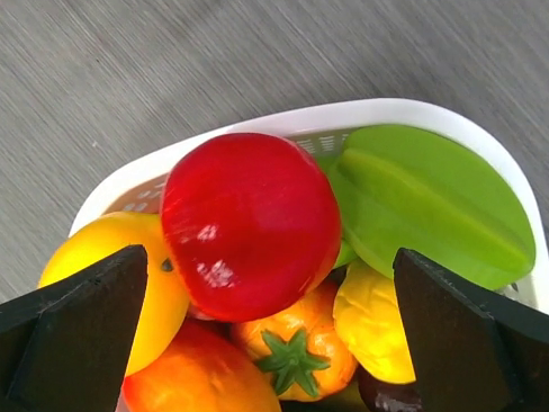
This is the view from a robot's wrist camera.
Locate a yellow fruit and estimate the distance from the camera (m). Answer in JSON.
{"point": [162, 312], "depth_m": 0.19}

